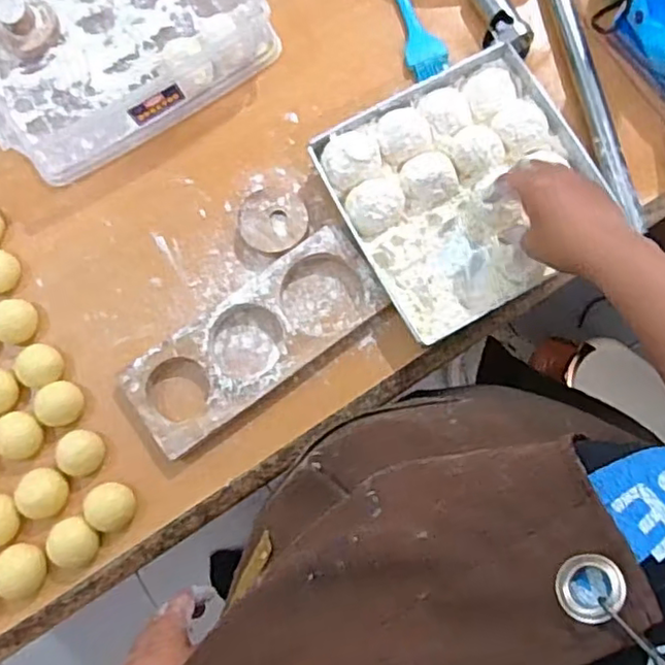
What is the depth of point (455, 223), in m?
0.599
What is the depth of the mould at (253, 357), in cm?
60.1
